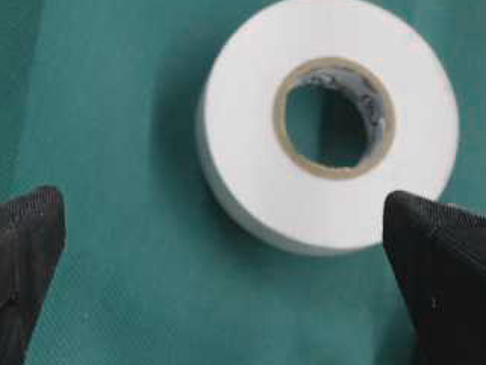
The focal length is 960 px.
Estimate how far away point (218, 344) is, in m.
0.275
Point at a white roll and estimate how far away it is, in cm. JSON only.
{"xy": [332, 41], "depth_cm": 28.1}
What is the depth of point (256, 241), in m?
0.283
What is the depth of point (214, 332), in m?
0.275
